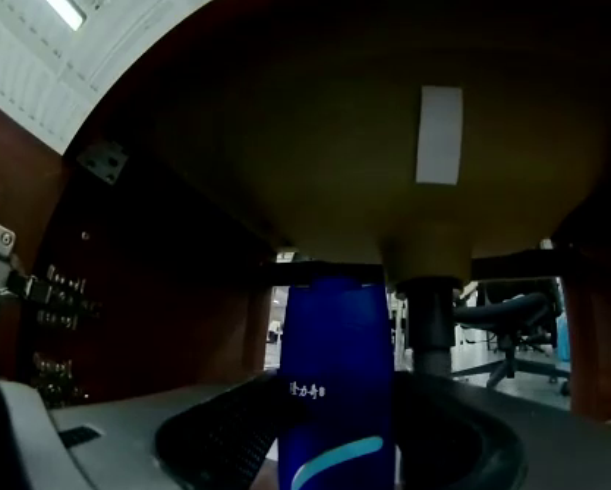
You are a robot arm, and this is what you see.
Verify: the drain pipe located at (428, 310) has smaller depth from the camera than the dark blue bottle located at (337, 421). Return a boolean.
false
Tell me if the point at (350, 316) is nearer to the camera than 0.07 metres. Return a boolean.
false
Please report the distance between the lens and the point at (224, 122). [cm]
approximately 16.4 centimetres
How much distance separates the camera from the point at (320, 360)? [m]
approximately 0.089 metres
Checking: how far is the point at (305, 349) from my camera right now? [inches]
approximately 3.7 inches
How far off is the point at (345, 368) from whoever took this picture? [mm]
approximately 84 millimetres
